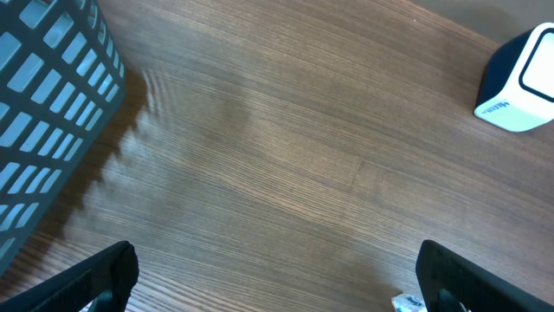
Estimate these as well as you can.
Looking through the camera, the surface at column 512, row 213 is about 0.406 m away.
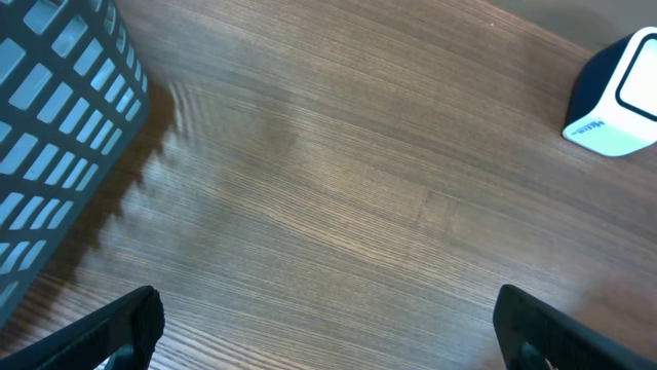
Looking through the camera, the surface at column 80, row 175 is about 0.267 m away.
